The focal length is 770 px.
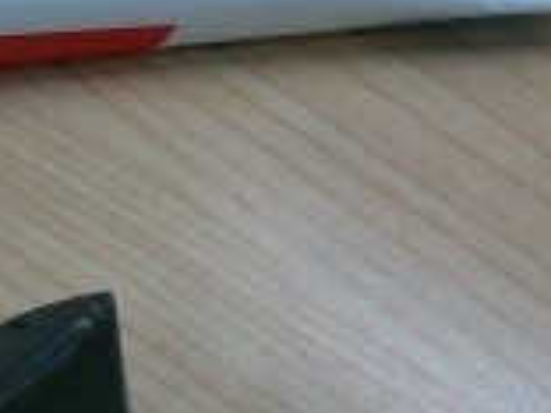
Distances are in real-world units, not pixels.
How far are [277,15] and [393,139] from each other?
2.8 centimetres

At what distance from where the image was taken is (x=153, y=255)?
0.416 feet

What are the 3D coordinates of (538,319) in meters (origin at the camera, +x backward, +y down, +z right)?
(-0.107, 0.016, 0.038)

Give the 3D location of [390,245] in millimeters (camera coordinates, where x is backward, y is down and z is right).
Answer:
(-119, 6, 18)

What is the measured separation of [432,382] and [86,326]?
0.166 feet

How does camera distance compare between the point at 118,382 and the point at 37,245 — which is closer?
the point at 118,382

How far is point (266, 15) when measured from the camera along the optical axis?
13.5cm

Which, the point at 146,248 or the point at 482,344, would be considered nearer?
the point at 482,344

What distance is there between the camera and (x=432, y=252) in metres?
0.117

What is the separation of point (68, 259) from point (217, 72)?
42 millimetres

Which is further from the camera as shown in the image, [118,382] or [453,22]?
[453,22]

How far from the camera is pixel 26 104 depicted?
150 mm

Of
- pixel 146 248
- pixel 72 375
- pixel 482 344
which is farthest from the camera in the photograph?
pixel 146 248

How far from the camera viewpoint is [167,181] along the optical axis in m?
0.134

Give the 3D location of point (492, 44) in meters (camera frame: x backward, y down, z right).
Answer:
(-0.138, -0.030, 0.040)

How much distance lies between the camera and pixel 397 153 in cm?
12.8

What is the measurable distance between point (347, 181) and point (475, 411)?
4.4 centimetres

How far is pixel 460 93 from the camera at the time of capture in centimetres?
13.3

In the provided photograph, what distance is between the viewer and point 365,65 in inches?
5.52

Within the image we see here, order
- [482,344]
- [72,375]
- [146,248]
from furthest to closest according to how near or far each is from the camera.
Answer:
[146,248]
[482,344]
[72,375]

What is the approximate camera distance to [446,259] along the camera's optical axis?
0.380 ft

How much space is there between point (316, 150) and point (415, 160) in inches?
0.66

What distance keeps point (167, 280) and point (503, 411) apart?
5.5cm
